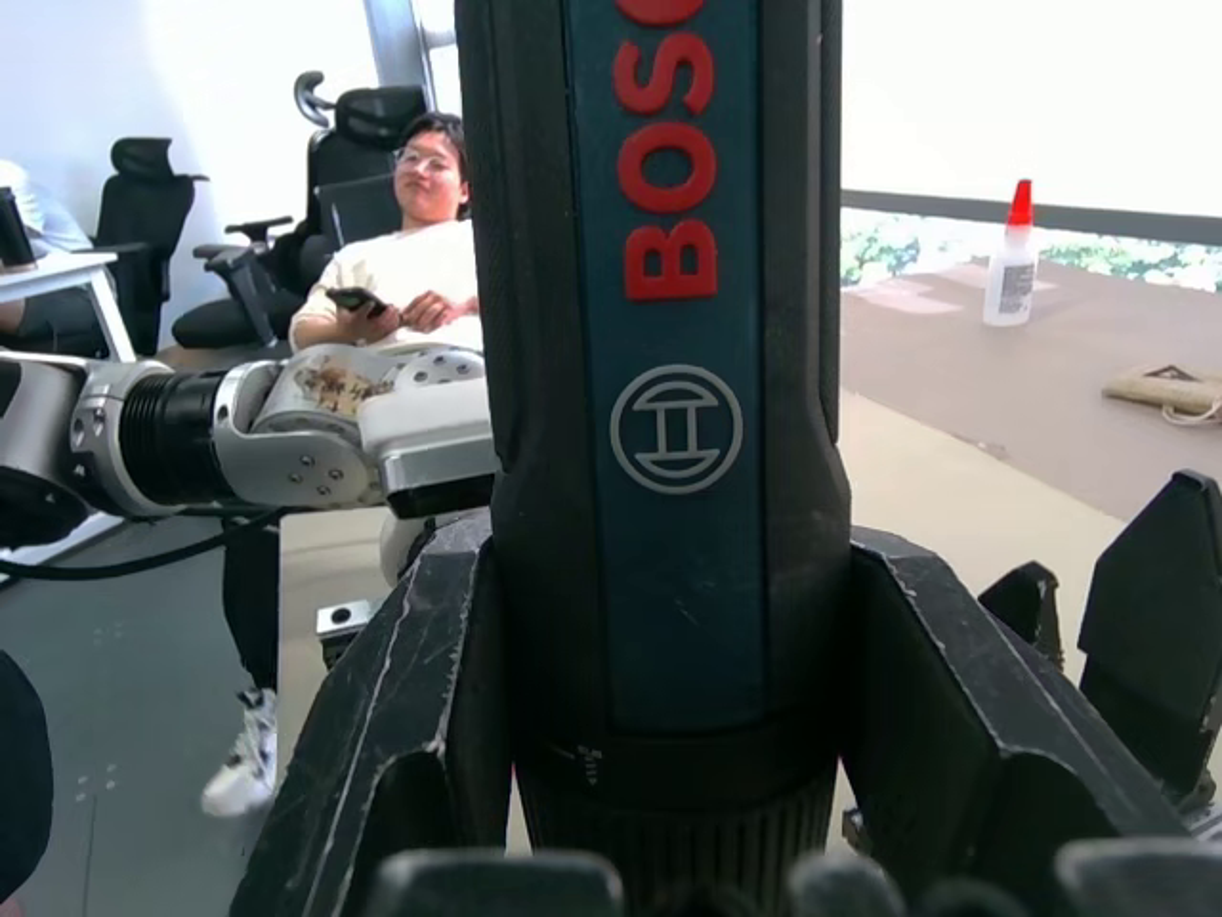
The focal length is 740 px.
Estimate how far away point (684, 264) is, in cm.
6.4
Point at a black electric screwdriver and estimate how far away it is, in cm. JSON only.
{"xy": [655, 138], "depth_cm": 6.2}
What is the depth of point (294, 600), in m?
0.377
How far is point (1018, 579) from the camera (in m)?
0.148
